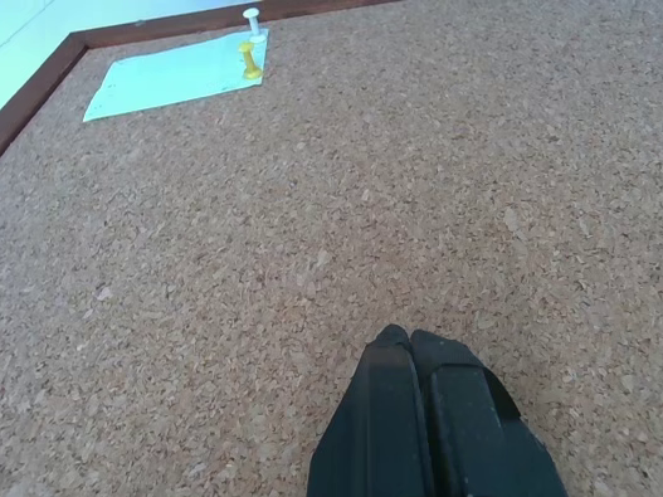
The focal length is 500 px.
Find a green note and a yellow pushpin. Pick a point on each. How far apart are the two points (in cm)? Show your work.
Green note: at (172, 81), depth ≈ 20.7 cm
Yellow pushpin: at (252, 73), depth ≈ 19.8 cm
Difference across the image ≈ 3.6 cm
Depth difference = 20.7 - 19.8 = 0.9 cm
Distance = sqrt(difference across the image^2 + depth difference^2) = sqrt(3.6^2 + 0.9^2) = 3.7 cm
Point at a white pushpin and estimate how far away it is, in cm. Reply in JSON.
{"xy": [252, 19], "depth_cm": 21.6}
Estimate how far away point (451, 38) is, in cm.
18.9
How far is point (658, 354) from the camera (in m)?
0.098
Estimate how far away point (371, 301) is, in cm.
11.8
